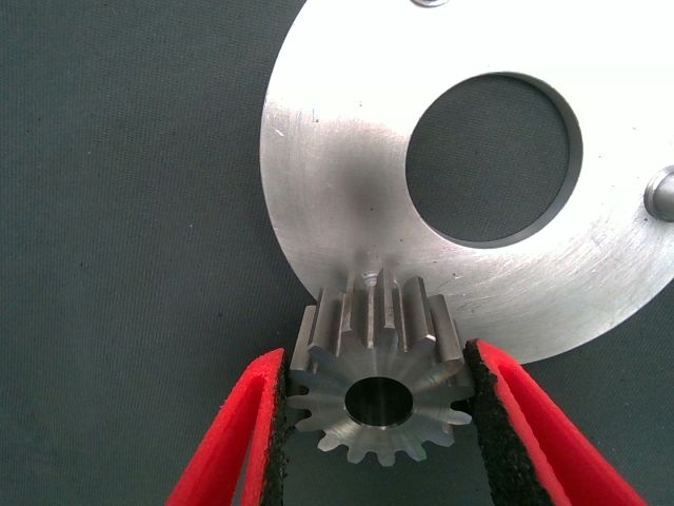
Am I right that the planetary gear is wider than 2 cm? (yes/no)
Yes
camera to the planetary gear distance pls
9.4 cm
Find the distance between the round disc and the camera.
11.7 cm
distance the round disc and the planetary gear
6.8 cm
